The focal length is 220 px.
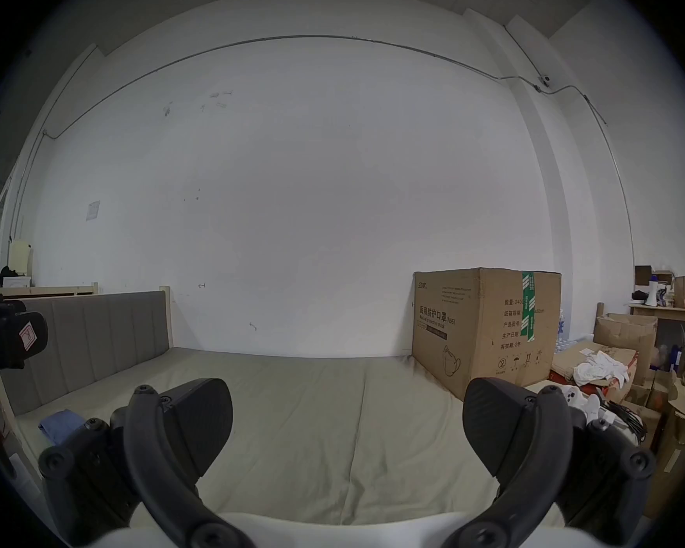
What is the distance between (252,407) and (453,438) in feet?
2.065

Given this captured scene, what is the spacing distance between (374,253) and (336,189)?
43.0 centimetres

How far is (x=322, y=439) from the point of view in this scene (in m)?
0.486

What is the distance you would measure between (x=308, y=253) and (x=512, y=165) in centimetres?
174.3

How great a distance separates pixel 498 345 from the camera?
644 mm

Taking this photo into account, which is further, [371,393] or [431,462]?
[371,393]

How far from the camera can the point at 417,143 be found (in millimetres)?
1264

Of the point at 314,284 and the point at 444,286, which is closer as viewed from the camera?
the point at 444,286

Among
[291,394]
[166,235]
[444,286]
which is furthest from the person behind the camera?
[166,235]

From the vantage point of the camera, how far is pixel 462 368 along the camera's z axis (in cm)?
69.8

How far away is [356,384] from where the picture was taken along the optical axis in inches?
33.33

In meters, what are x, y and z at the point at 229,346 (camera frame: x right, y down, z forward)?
(-0.668, 0.420, 1.151)

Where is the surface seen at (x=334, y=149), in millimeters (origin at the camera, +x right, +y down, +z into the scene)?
(-51, -765, 1228)

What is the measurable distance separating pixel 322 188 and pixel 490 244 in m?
1.154

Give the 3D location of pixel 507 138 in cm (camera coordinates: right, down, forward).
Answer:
(140.7, -117.8, 132.0)

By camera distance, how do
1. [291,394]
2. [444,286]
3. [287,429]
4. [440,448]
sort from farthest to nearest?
[444,286], [291,394], [287,429], [440,448]

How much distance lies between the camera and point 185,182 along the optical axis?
1.152 metres

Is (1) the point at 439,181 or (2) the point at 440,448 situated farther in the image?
(1) the point at 439,181

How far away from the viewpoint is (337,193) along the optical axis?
1222mm

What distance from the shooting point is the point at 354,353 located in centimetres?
120.7

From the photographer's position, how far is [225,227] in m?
1.169

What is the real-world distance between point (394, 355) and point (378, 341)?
13.1 cm

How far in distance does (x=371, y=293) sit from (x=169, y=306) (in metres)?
1.257
